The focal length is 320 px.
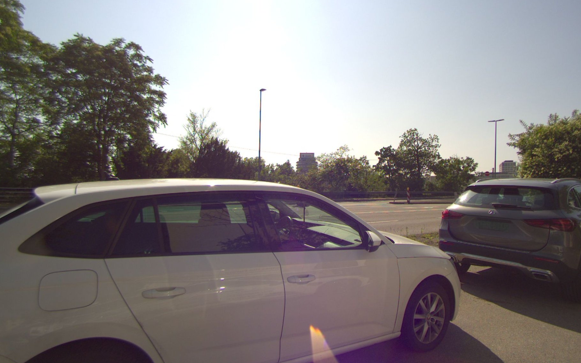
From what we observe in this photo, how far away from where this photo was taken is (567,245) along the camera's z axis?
147 inches

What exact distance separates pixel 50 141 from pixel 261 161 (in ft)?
55.4

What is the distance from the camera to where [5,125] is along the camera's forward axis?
2654cm

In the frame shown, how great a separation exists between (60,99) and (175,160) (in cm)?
978

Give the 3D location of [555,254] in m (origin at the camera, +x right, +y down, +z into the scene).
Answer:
(3.28, 0.86, 3.86)

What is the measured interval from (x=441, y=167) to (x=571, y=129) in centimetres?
4038

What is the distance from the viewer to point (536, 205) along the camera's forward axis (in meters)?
4.11

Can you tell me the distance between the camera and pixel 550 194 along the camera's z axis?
167 inches

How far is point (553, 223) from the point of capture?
12.7ft

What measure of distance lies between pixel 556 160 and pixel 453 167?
5080 centimetres

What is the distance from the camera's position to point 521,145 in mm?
12249

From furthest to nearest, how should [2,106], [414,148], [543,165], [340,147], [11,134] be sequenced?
[414,148]
[340,147]
[2,106]
[11,134]
[543,165]

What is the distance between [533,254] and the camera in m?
3.85

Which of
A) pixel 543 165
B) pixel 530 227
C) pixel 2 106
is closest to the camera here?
pixel 530 227

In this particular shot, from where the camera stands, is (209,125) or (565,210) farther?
(209,125)

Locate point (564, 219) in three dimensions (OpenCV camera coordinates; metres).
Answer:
(3.49, 0.47, 3.98)

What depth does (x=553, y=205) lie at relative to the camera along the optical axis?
4.04m

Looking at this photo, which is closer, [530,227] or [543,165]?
[530,227]

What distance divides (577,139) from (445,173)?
41.0 m

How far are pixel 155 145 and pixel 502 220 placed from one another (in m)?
30.5

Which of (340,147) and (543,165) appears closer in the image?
(543,165)

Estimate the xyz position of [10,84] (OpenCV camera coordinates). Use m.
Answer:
(-22.80, -7.58, 25.84)

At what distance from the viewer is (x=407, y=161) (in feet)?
151
